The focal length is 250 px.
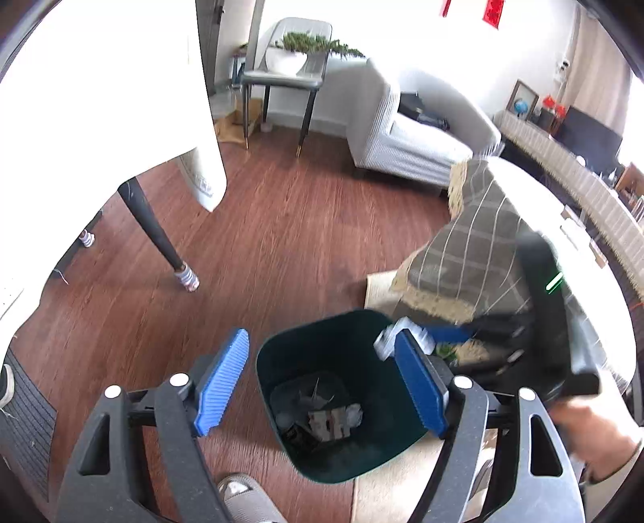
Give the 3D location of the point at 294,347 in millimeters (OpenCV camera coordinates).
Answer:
(-42, 131, 384)

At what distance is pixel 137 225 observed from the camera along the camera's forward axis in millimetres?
745

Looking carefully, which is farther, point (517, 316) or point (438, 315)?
point (438, 315)

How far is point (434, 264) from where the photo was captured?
0.32 metres

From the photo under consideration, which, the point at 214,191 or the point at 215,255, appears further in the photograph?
the point at 215,255

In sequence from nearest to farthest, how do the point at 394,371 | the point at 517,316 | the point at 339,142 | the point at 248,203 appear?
1. the point at 517,316
2. the point at 394,371
3. the point at 248,203
4. the point at 339,142

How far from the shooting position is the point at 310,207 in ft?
3.18

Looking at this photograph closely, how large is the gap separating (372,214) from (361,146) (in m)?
0.33

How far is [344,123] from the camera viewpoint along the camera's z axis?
58.21 inches

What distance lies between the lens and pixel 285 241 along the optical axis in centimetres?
82.8

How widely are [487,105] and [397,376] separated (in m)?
1.88

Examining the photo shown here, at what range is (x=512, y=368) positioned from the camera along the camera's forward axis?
0.11 metres

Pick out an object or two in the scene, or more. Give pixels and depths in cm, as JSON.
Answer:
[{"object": "dark green bin", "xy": [282, 354], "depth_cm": 38.2}, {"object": "plant", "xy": [290, 68], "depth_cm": 98.3}, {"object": "white sofa", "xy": [403, 133], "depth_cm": 92.7}, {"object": "paper", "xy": [387, 340], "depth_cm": 20.8}]

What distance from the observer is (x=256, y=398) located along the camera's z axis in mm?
504

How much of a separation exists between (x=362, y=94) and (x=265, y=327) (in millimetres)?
1106

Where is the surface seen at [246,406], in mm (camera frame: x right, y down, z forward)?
(-168, 321, 486)

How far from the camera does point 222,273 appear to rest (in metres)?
0.70

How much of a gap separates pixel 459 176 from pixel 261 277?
0.58m
